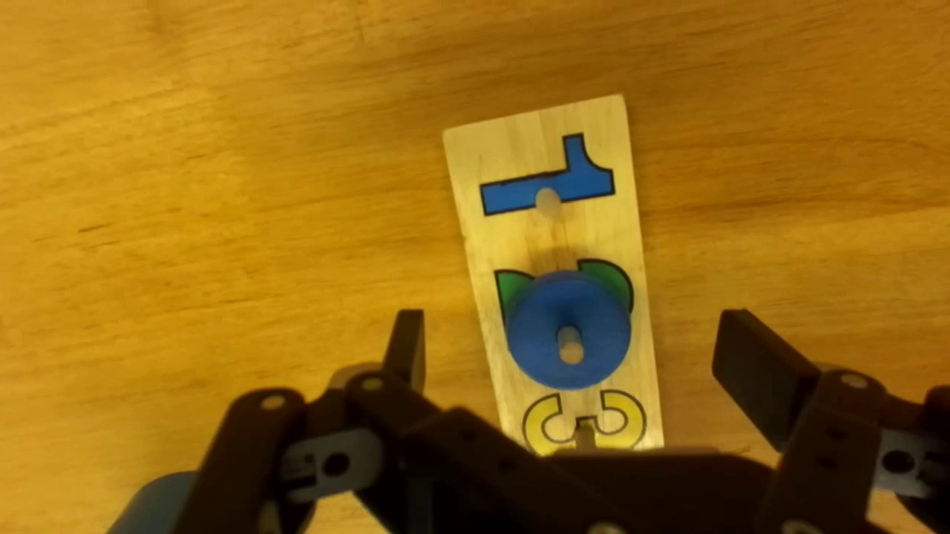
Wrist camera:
<question>How long would a straight line from the green marking at 602,269 to the pale wooden peg board at 502,149 be?</question>
<answer>2.0 inches</answer>
<question>Tell me the width of the pale wooden peg board in the real world.</question>
<answer>2.2 inches</answer>
<question>Looking at this photo, what's the depth of the green marking at 602,269?</question>
<answer>6.9 inches</answer>
<question>Looking at this picture, how long is the pale wooden peg board?</question>
<answer>4.3 inches</answer>
